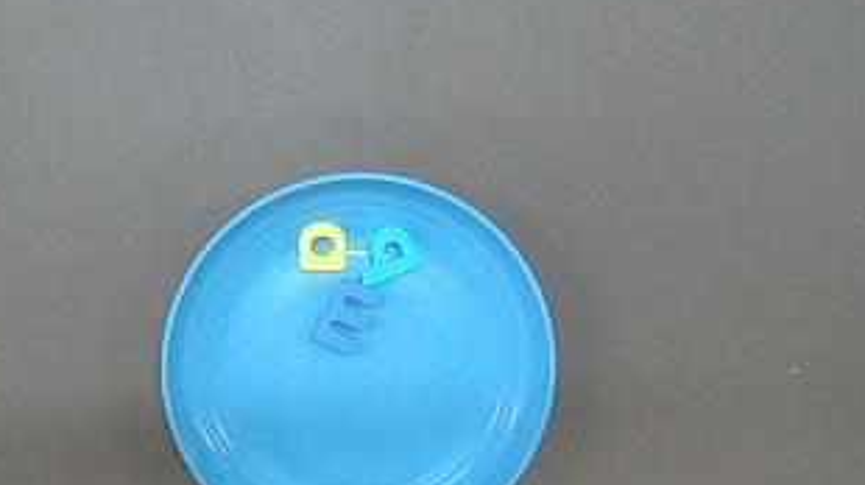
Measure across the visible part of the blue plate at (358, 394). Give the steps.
Actual size ≈ 19.7 cm
Opposite edges: (163, 366), (553, 366)
Size in pixels = 553 - 163 = 390 px
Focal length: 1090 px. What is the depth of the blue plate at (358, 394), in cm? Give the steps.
Distance = focal length * actual size / size in pixels = 1090 * 19.7 / 390 = 55.1 cm
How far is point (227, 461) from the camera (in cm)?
56.0
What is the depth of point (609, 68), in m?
0.55
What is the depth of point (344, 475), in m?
0.57
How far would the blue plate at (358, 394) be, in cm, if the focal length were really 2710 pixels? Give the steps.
Distance = focal length * actual size / size in pixels = 2710 * 19.7 / 390 = 136.9 cm
